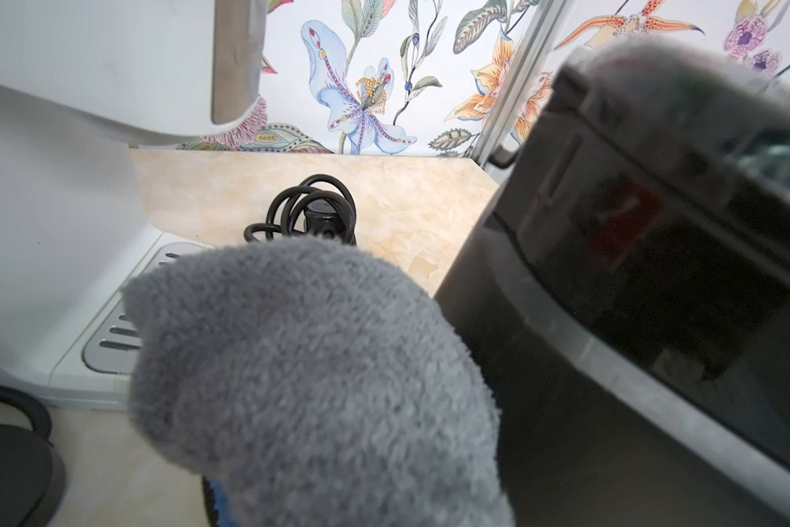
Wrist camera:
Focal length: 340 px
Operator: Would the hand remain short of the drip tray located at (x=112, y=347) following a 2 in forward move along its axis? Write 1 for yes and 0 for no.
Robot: 1
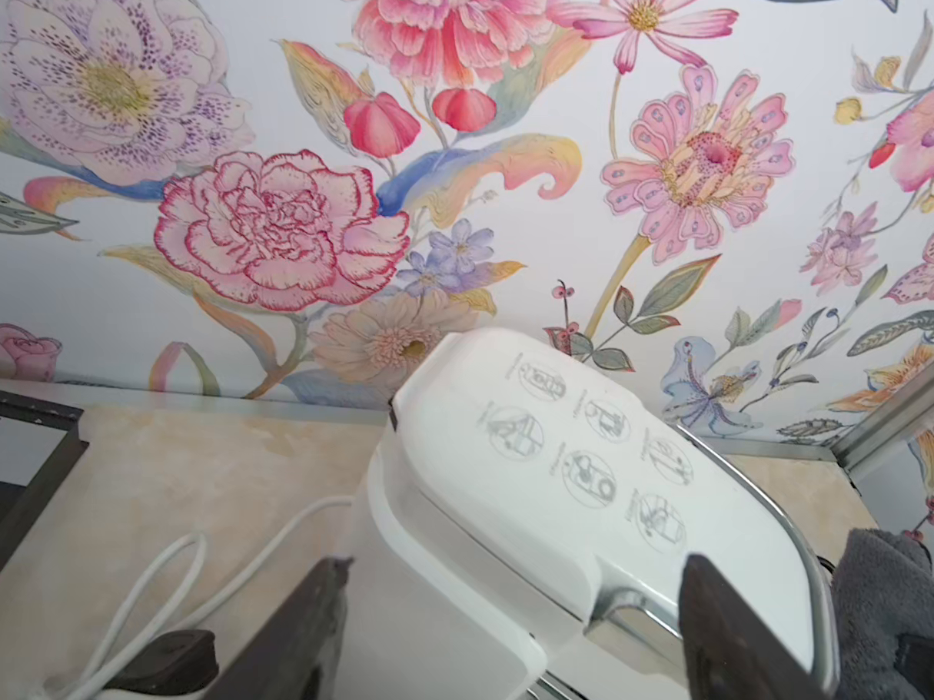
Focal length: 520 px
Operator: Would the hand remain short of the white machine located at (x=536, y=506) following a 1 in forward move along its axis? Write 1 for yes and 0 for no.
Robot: 1
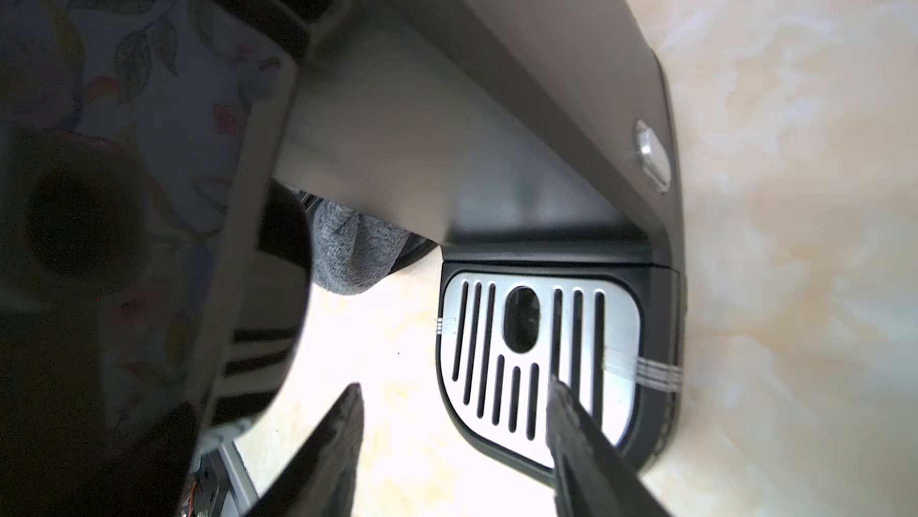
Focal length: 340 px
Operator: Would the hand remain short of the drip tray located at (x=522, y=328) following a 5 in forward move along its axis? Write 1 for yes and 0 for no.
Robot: 0
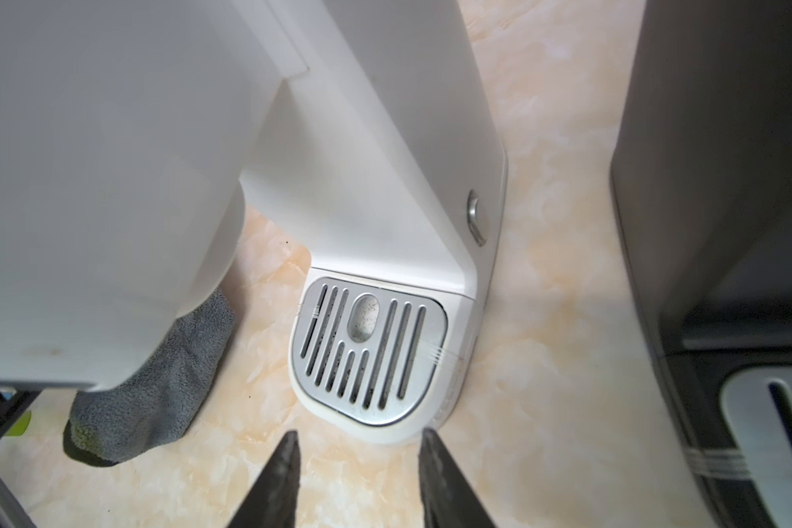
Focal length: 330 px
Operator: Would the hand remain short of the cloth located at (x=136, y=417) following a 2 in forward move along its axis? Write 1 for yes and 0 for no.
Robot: 1
